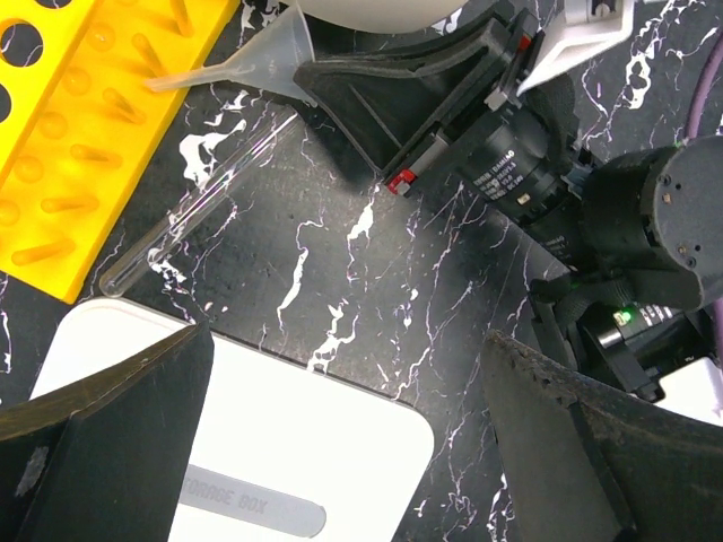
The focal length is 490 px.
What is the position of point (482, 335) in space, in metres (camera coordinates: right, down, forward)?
(0.098, 0.053, 0.398)

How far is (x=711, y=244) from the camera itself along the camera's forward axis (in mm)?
203

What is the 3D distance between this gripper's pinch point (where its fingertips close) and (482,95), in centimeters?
15.4

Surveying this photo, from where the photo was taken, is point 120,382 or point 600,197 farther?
point 600,197

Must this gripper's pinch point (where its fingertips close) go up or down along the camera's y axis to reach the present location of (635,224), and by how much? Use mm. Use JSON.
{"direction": "up", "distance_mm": 39}

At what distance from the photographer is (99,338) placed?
0.329 meters

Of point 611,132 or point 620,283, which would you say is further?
point 611,132

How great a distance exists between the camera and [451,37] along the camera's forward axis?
25.5 centimetres

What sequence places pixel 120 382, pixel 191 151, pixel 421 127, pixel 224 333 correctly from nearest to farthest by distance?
pixel 120 382
pixel 421 127
pixel 191 151
pixel 224 333

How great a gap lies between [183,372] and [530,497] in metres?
0.088

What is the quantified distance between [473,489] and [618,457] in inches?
15.10

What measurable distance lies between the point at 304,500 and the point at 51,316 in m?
0.229

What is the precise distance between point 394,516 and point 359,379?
0.391 feet

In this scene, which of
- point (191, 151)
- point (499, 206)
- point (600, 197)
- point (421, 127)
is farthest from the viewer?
point (191, 151)

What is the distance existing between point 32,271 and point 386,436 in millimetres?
278

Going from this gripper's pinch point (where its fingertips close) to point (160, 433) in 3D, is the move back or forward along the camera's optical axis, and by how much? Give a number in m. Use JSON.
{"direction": "back", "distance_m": 0.041}

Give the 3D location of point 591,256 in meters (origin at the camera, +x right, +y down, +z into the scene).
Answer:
(0.126, -0.008, 0.271)

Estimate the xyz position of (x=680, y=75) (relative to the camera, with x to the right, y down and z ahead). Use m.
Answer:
(0.260, -0.160, 0.401)

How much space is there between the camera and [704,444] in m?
0.063

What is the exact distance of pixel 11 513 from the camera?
0.061m

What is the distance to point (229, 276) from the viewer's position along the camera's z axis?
1.151 ft

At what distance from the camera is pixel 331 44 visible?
0.343 m

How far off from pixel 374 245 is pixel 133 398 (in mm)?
283

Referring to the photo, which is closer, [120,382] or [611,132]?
[120,382]

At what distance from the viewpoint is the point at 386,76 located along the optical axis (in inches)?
10.20

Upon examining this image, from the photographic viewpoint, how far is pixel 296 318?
0.365 meters

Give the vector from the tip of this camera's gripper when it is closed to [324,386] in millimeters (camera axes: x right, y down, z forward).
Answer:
(-22, 68, 220)
